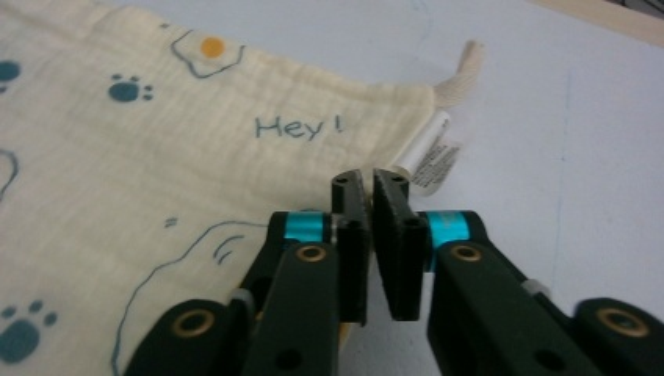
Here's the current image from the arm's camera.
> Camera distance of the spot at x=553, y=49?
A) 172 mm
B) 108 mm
A
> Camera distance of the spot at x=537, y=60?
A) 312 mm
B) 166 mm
B
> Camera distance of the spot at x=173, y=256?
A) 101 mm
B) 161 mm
A
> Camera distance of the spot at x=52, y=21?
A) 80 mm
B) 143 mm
B
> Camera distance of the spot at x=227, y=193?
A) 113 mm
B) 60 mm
A
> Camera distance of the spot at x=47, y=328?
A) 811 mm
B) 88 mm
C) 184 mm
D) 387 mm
B
